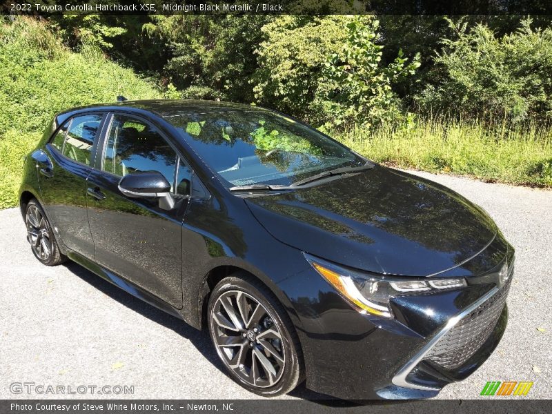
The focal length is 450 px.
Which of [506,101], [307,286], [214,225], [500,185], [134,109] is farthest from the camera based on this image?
[506,101]

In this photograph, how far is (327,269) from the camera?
7.25 ft

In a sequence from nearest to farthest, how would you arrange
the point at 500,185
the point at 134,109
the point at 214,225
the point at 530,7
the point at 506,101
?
1. the point at 214,225
2. the point at 134,109
3. the point at 500,185
4. the point at 506,101
5. the point at 530,7

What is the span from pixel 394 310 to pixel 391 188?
1.21 m

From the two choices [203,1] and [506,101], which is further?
[203,1]

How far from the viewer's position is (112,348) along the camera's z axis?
3.17 meters

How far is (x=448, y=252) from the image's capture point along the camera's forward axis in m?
2.36

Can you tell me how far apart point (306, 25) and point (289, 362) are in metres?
16.5

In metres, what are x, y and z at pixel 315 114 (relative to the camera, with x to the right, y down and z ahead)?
(1.31, -3.04, 14.71)

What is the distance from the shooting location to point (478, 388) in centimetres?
263

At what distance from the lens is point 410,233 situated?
7.98 ft

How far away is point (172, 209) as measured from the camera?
9.46ft

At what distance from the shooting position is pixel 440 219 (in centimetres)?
268

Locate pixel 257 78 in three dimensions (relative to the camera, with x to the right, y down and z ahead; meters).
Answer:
(-0.81, -5.49, 19.03)

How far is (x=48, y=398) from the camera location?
269 centimetres

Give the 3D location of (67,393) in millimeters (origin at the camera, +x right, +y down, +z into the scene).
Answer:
(-1275, 1140, 2727)

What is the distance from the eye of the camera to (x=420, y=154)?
866cm

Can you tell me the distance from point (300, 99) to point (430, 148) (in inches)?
377

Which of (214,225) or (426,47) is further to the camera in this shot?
(426,47)

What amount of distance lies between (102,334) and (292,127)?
2.29 metres

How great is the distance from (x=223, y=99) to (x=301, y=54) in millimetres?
7291

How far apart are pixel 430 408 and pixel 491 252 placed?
0.94 m

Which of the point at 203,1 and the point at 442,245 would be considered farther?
the point at 203,1
